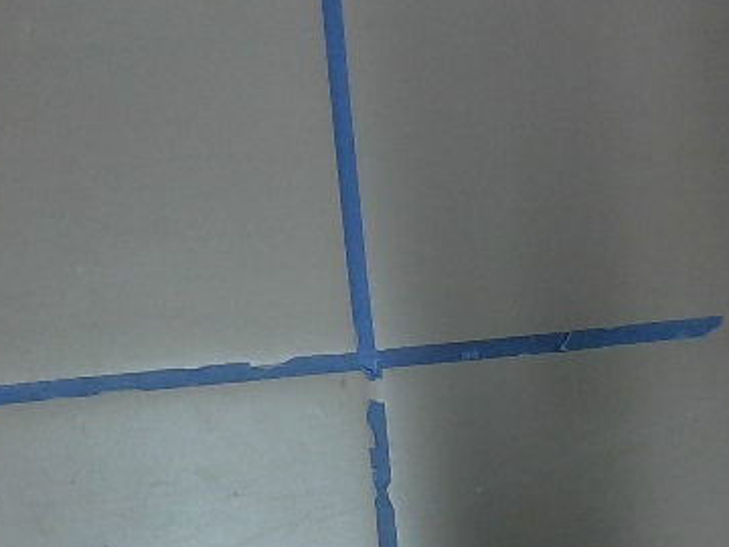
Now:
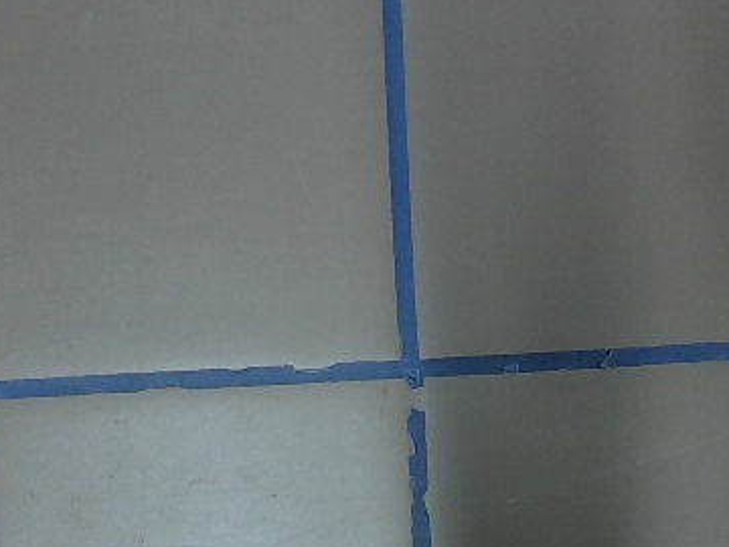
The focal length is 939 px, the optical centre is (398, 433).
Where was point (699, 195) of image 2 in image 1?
[652, 171]
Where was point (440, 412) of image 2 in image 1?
[400, 402]
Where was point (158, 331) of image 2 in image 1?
[112, 333]
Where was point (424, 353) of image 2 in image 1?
[380, 344]
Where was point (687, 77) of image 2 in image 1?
[633, 53]
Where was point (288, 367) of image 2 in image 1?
[244, 364]
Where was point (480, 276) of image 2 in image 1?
[434, 263]
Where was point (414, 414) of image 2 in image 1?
[373, 406]
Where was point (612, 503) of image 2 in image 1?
[579, 488]
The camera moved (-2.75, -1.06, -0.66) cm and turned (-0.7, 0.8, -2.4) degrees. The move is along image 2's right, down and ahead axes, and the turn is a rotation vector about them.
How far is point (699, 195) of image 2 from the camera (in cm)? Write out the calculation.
Match in image 1: (652, 171)
Lens distortion: small
Without the rotation = (652, 171) rotated by (0.7, -0.8, 2.4) degrees = (650, 170)
Parallax in x = 650 - 699 = -49 px
Pixels from centre = 650 - 398 = 252 px
Depth = (focal length * move right - pixels from centre * move ahead) / parallax = (939 * (-2.75) - 252 * (-0.66)) / (-49) = (-2582.25 - (-166.32)) / (-49) = -2415.93 / (-49) = 49.3 cm
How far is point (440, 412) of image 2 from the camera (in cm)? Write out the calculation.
Match in image 1: (400, 402)
Lens distortion: small
Without the rotation = (400, 402) rotated by (0.7, -0.8, 2.4) degrees = (388, 390)
Parallax in x = 388 - 440 = -52 px
Pixels from centre = 388 - 398 = -10 px
Depth = (focal length * move right - pixels from centre * move ahead) / parallax = (939 * (-2.75) - (-10) * (-0.66)) / (-52) = (-2582.25 - 6.6) / (-52) = -2588.85 / (-52) = 49.8 cm
